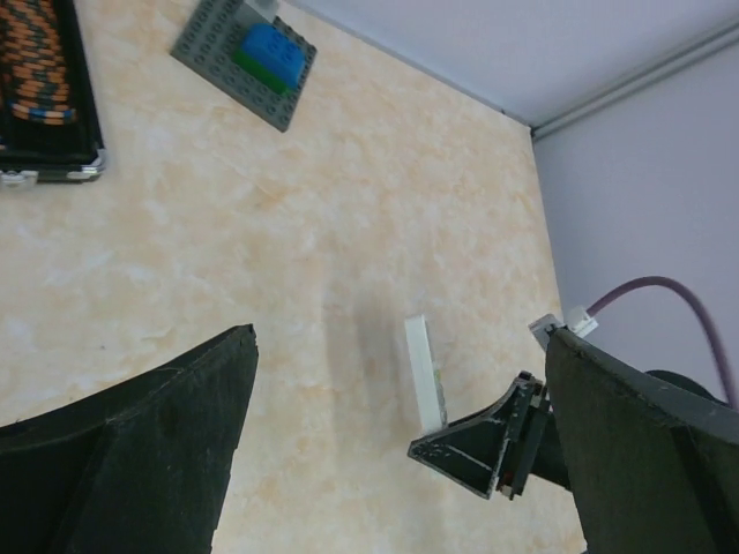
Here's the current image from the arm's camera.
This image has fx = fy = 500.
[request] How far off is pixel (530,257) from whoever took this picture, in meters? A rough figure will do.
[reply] Roughly 0.80 meters
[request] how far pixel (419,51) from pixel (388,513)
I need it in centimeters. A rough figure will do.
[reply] Roughly 60 centimeters
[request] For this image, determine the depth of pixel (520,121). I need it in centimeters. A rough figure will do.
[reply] Roughly 91 centimeters
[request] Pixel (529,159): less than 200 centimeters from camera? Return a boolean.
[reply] True
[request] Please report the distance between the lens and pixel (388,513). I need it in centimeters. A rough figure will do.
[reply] Roughly 50 centimeters
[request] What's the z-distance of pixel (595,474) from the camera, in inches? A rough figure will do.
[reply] Roughly 4 inches
